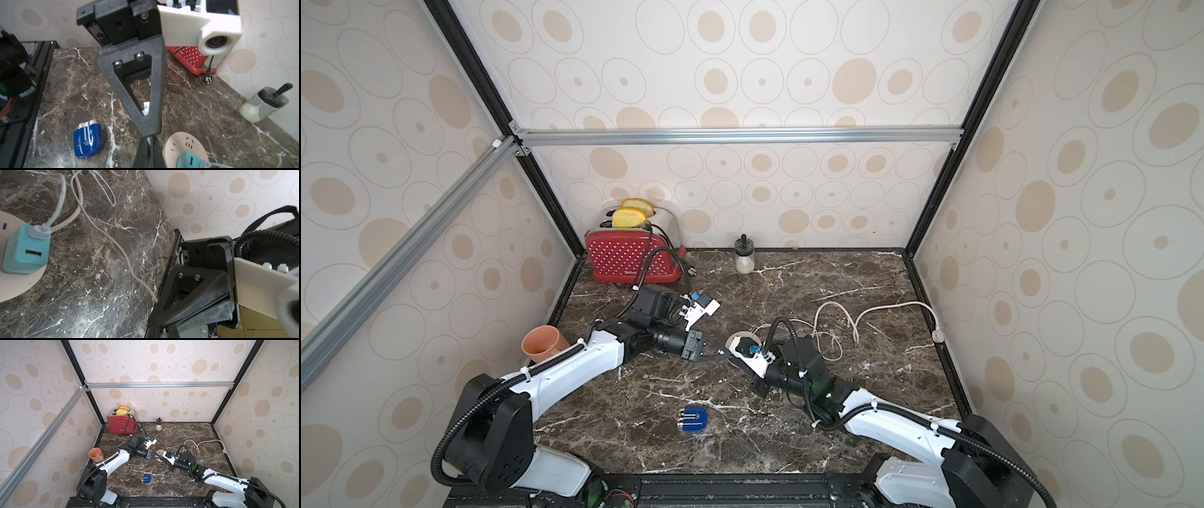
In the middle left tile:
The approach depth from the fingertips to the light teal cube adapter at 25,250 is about 55 mm.
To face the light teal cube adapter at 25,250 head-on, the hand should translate 136 mm left and 36 mm up.
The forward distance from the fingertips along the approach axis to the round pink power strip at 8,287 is 53 mm.
